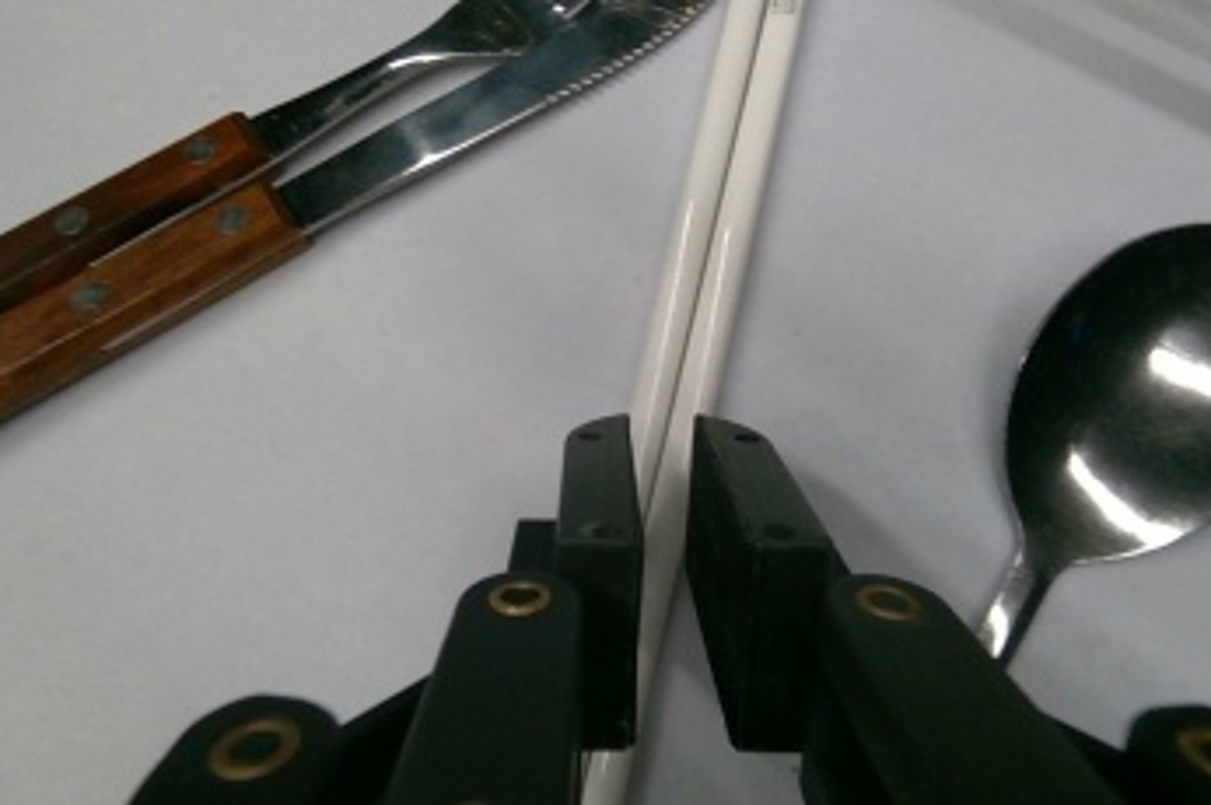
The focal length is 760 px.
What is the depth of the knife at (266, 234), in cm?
13.1
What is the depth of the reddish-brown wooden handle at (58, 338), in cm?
12.5
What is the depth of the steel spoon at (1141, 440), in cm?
10.3
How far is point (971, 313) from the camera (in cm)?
12.4
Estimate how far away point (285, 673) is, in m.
0.114
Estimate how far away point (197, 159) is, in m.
0.141
